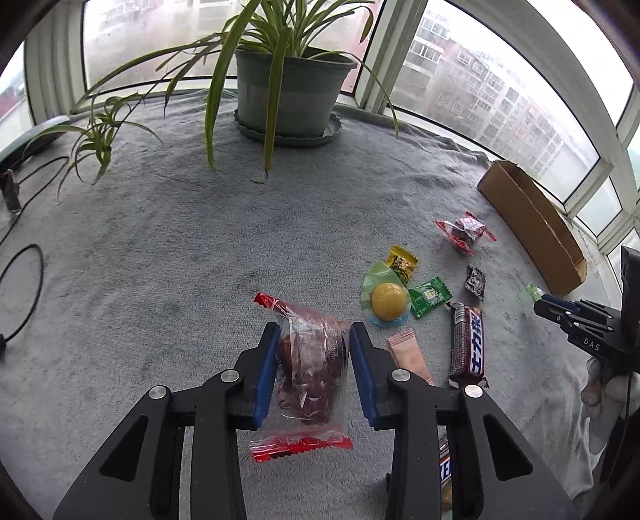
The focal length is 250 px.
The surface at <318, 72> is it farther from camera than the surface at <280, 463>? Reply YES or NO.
YES

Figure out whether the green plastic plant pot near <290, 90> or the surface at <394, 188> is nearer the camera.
the green plastic plant pot near <290, 90>

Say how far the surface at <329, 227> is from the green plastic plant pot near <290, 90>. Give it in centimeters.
approx. 15.3 cm

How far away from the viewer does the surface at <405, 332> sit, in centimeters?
approx. 16.7 cm

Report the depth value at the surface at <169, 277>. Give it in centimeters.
approx. 15.5 cm

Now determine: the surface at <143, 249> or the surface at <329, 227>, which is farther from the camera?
the surface at <329, 227>

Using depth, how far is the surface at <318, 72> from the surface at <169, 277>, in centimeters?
approx. 23.1 cm

